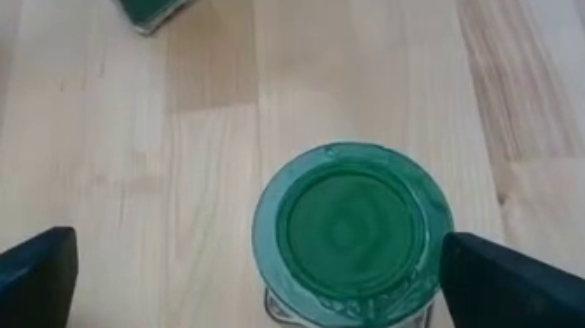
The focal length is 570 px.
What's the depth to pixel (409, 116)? 25.6 centimetres.
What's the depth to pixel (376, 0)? 28.1 centimetres.
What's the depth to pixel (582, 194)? 23.6 centimetres.
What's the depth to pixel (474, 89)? 25.8 centimetres.
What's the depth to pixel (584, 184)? 23.8 centimetres.
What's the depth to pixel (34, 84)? 28.8 centimetres.
